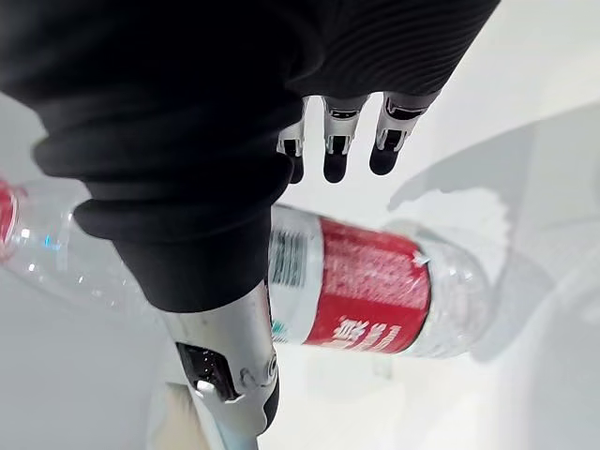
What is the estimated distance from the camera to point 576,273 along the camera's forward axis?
106 millimetres

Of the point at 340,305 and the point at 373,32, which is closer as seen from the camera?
the point at 373,32

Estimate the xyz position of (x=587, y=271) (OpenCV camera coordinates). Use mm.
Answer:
(109, 13, 103)

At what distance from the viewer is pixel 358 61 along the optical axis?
0.061 meters

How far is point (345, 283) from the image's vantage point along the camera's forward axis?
0.114m

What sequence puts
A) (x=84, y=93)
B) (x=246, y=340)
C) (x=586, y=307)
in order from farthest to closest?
(x=586, y=307) → (x=246, y=340) → (x=84, y=93)

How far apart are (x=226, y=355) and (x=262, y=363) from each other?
0.043ft

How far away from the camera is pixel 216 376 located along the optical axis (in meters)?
0.071

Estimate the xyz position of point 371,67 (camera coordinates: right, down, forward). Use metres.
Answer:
(0.018, -0.038, 0.063)

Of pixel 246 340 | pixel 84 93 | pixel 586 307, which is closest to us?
pixel 84 93

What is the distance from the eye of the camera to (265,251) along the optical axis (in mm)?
64

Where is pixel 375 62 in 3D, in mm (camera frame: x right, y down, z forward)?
(18, -38, 62)

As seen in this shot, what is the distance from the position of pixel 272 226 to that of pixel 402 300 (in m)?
0.066

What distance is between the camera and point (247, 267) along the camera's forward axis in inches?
2.33

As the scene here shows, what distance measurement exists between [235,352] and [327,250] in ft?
0.188

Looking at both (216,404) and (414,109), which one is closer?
(216,404)

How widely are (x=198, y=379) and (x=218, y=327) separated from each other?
0.063 feet

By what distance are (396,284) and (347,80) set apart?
8.7cm

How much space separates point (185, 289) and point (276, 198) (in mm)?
26

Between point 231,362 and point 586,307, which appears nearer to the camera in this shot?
point 231,362

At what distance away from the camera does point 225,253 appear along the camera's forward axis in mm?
55

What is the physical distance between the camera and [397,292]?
123 millimetres

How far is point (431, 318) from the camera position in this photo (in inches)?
4.95
